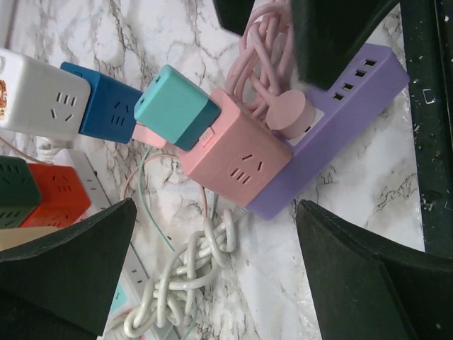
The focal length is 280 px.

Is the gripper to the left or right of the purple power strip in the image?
left
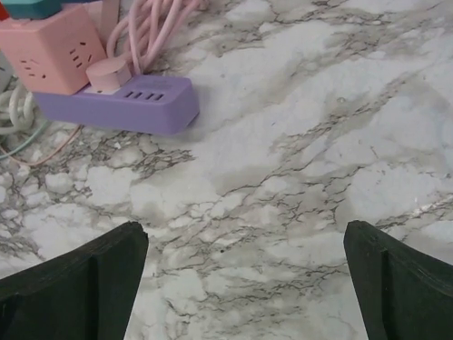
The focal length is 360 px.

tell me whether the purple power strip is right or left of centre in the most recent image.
left
